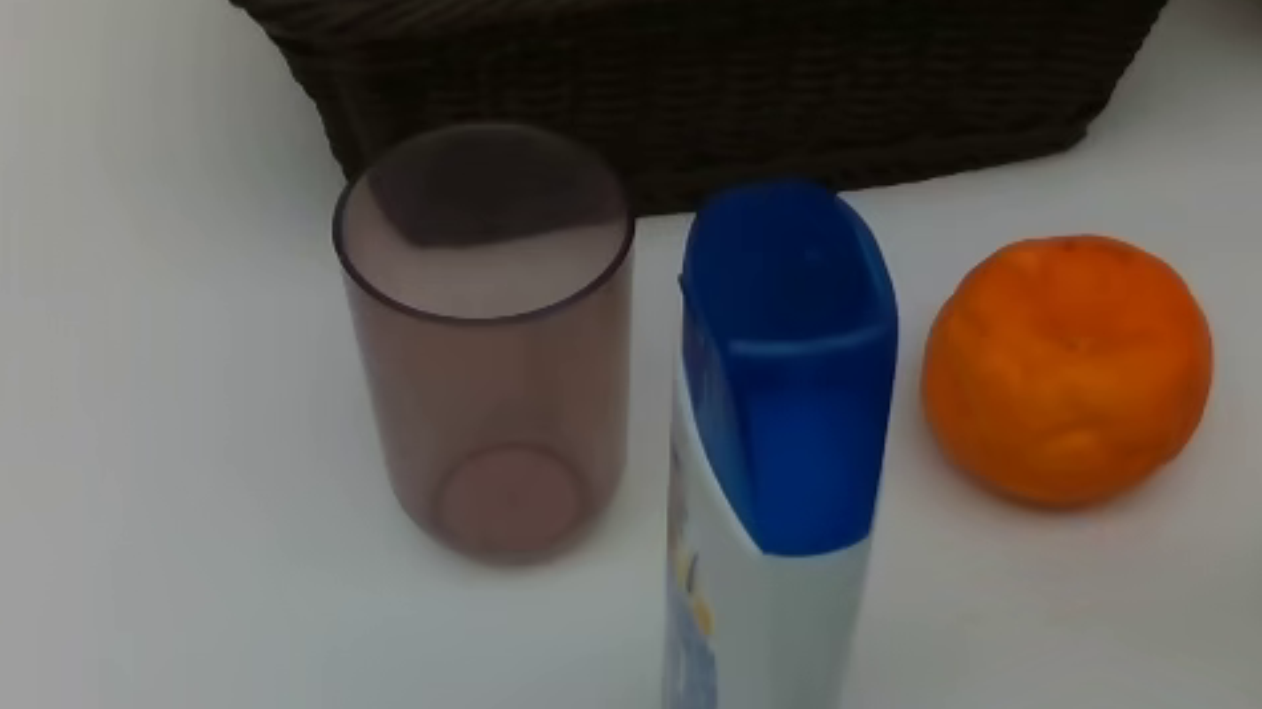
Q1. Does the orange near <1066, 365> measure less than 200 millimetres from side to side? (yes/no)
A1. yes

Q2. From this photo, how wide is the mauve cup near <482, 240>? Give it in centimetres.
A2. about 6.3 centimetres

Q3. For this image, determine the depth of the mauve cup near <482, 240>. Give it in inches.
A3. about 16.1 inches

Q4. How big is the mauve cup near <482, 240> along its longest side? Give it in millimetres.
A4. about 111 millimetres

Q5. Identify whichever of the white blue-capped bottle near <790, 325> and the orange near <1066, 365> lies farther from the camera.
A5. the orange

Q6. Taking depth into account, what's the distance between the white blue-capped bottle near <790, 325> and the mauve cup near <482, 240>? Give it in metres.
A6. about 0.170 metres

